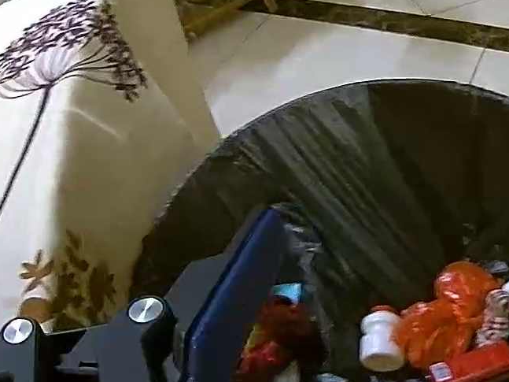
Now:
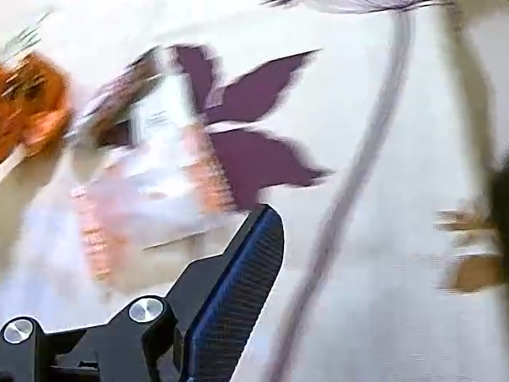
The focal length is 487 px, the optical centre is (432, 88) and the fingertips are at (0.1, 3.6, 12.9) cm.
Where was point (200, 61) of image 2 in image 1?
out of view
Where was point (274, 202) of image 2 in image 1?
out of view
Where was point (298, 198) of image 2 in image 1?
out of view
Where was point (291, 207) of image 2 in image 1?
out of view
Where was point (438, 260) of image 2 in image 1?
[17, 303]
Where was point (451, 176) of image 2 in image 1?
[32, 232]
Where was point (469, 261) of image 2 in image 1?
[26, 303]
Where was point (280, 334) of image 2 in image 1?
out of view
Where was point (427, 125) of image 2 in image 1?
[30, 189]
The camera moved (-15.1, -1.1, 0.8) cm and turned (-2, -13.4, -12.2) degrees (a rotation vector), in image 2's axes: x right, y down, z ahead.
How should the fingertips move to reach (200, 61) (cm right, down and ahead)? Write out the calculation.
Same point in image 1: out of view, so can't triangulate
Estimated depth ≈ 24.9 cm
Right of the camera ≈ -13.0 cm
Down from the camera ≈ -1.5 cm
From the fingertips = (right, down, depth) - fingertips = (-13.0, -1.5, 24.9) - (0.1, 3.6, 12.9) = (-13.1, -5.1, 12.0) cm
Between the fingers? no
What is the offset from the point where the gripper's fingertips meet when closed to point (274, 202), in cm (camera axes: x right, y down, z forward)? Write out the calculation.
Same point in image 1: out of view, so can't triangulate
Estimated depth ≈ 17.8 cm
Right of the camera ≈ -6.2 cm
Down from the camera ≈ 4.4 cm
From the fingertips = (right, down, depth) - fingertips = (-6.2, 4.4, 17.8) - (0.1, 3.6, 12.9) = (-6.3, 0.8, 4.9) cm
Between the fingers? no
